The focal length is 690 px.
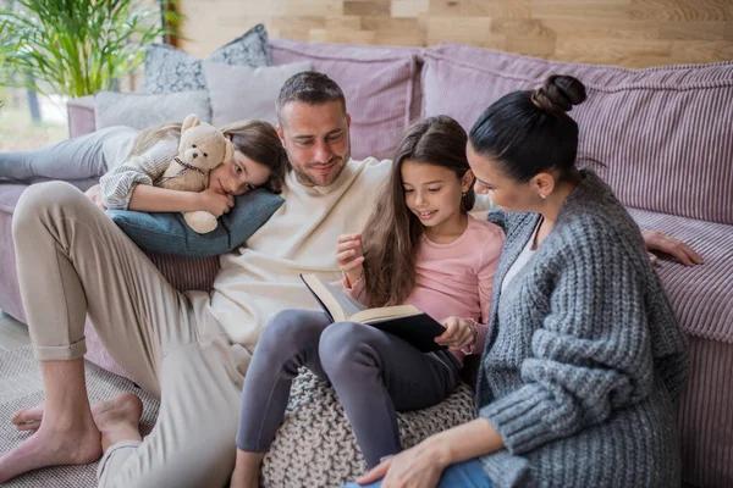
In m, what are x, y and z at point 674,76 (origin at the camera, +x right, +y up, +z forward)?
(0.82, 0.45, 1.84)

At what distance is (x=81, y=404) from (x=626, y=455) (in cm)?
124

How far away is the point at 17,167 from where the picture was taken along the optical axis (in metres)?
2.31

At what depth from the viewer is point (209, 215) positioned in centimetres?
175

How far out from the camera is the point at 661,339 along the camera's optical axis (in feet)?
3.74

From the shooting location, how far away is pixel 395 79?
237 cm

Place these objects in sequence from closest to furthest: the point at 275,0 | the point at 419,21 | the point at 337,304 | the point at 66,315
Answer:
the point at 337,304, the point at 66,315, the point at 419,21, the point at 275,0

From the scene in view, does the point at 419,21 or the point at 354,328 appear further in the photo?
the point at 419,21

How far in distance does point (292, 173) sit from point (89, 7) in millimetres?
1967

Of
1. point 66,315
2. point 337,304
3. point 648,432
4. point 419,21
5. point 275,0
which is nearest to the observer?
point 648,432

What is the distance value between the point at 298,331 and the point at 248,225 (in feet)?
1.74

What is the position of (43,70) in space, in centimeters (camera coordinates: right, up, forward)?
(-146, 79, 310)

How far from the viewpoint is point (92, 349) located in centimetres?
206

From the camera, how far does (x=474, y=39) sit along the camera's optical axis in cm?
251

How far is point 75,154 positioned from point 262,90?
0.68m

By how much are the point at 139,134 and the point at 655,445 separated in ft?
5.10

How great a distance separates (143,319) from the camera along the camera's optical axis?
1.69m

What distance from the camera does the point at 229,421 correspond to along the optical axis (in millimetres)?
1499

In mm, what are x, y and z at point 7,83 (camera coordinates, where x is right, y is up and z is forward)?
(-1630, 731, 3129)

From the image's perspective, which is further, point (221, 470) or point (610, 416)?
point (221, 470)

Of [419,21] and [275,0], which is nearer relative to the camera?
[419,21]

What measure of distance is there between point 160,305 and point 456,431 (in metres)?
0.87

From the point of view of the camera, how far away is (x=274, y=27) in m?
3.26
